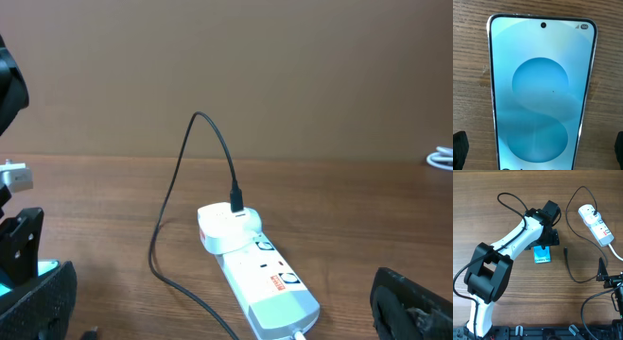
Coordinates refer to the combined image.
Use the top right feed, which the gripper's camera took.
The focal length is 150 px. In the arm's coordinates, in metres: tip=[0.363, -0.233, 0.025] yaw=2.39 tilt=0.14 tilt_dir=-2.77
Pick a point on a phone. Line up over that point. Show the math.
Phone: pixel (542, 89)
Going straight down, the gripper lands at: (540, 115)
Offset right in the picture ≈ 0.002 m
Offset up in the picture ≈ 0.023 m
Picture right, in the arm's axes = (cos(yaw), sin(yaw)) = (cos(2.39), sin(2.39)) = (-0.731, 0.683)
Picture up, in the arm's axes = (-sin(yaw), cos(yaw)) = (-0.683, -0.731)
Move = offset right × picture right + offset up × picture up = 0.002 × (-0.731, 0.683) + 0.023 × (-0.683, -0.731) = (-0.017, -0.015) m
Goal = tip + move = (0.363, -0.233) + (-0.017, -0.015) = (0.346, -0.248) m
Distance to move = √((-0.017)² + (-0.015)²) = 0.023 m
Lined up already (within 0.02 m)? 0.023 ≥ 0.02, so no
